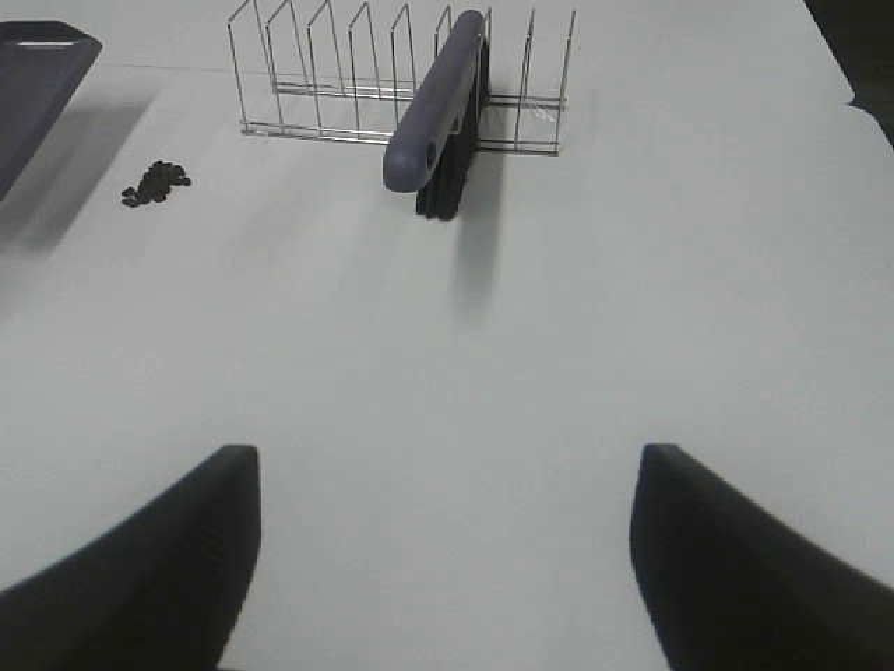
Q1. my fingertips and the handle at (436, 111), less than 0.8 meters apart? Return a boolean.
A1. True

